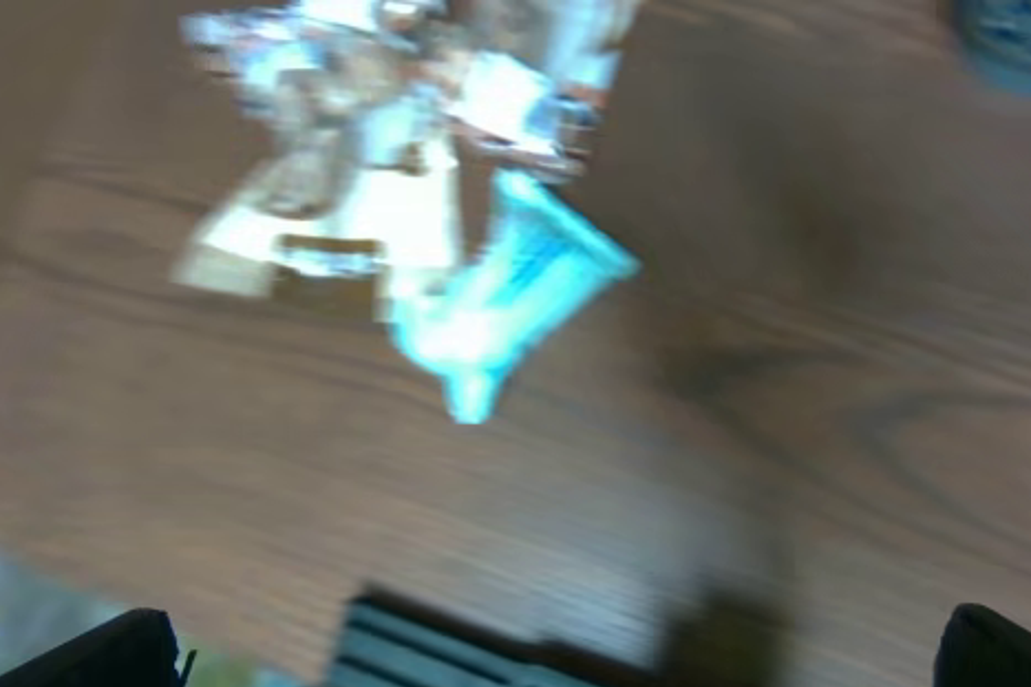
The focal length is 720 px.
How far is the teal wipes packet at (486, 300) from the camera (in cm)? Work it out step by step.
True span ≈ 12.1 cm
Edge pixels: (422, 365), (575, 212)
Span in the image = √((575 - 422)² + (365 - 212)²) = 216 px
Distance from the camera = focal length × true span / span in the image = 720 × 12.1 / 216 = 40.3 cm
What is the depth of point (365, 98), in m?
0.451
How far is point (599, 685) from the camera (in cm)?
38.1
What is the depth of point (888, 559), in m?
0.361
